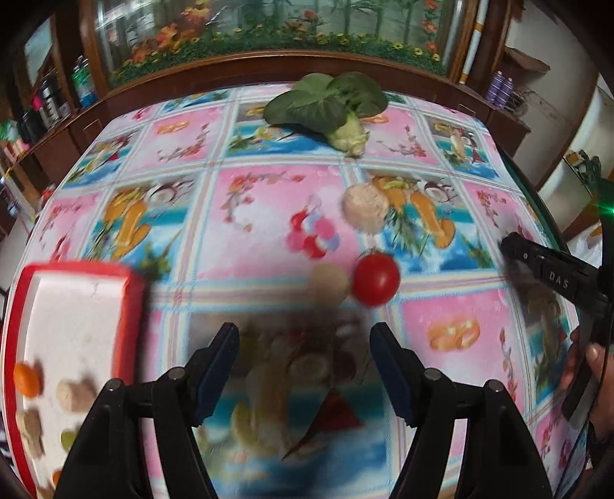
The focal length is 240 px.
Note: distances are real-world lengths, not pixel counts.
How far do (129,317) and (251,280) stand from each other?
86 mm

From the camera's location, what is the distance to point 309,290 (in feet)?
0.51

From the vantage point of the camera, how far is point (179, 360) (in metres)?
0.13

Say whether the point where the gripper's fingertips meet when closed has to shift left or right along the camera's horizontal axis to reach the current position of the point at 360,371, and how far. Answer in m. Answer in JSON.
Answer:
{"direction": "right", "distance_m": 0.034}

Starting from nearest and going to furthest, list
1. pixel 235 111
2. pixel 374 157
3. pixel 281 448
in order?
pixel 281 448
pixel 374 157
pixel 235 111

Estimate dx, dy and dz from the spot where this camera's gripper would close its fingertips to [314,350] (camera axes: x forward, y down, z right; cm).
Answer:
(0.5, 1.7, 0.7)

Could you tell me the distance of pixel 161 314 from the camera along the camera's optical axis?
0.459 feet

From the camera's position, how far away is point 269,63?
28.11 inches

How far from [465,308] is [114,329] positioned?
0.27 metres

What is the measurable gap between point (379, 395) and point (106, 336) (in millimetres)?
195

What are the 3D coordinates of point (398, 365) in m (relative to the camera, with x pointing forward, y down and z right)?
(0.078, 0.038, 0.036)

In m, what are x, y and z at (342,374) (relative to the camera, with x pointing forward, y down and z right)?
(0.129, 0.066, 0.023)

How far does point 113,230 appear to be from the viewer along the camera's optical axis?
0.573 feet

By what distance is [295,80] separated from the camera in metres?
0.80

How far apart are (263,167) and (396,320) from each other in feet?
0.60

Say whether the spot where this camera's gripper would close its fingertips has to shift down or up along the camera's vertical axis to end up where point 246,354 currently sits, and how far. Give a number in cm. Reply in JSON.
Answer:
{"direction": "down", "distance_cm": 2.0}

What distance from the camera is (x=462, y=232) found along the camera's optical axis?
0.19 m

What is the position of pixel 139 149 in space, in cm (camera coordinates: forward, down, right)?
(24.1, -15.9, -22.7)

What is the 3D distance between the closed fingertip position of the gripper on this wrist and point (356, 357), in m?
0.04

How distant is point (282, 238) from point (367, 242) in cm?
6.5

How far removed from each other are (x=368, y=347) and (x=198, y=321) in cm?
11.1

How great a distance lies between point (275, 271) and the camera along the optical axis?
0.528 ft

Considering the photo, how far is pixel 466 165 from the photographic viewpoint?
0.852 feet

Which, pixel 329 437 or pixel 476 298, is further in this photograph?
pixel 476 298

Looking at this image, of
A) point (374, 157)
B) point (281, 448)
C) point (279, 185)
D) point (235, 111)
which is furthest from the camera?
point (235, 111)

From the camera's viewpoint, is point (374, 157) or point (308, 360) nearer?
point (308, 360)

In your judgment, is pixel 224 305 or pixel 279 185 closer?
pixel 224 305
